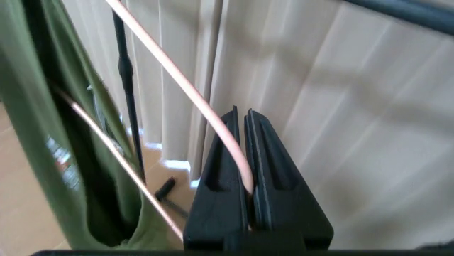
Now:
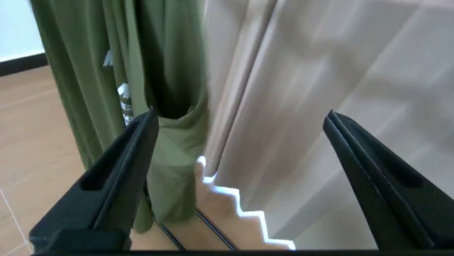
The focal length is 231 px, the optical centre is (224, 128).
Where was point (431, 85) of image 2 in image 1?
[366, 69]
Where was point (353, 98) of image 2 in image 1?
[306, 88]
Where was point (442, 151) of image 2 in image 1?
[388, 124]
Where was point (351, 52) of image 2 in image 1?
[295, 47]
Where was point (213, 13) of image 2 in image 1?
[166, 26]
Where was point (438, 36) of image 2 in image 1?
[361, 26]
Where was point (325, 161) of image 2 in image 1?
[295, 148]
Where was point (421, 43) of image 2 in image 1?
[350, 33]
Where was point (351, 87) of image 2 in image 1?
[302, 79]
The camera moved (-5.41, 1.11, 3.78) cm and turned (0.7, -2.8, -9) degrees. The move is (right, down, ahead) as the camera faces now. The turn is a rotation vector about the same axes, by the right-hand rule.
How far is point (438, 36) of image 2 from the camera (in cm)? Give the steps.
Match in image 1: (361, 26)
Lens distortion: small
Corrected for the turn = (361, 26) rotated by (-0.7, 2.8, 9) degrees = (391, 50)
Parallax in x = 391 - 438 = -47 px
Pixels from centre = 391 - 224 = 167 px
Depth = (focal length * move right - pixels from centre * move ahead) / parallax = (231 * (-5.41) - 167 * 3.78) / (-47) = (-1249.71 - 631.26) / (-47) = -1880.97 / (-47) = 40.0 cm
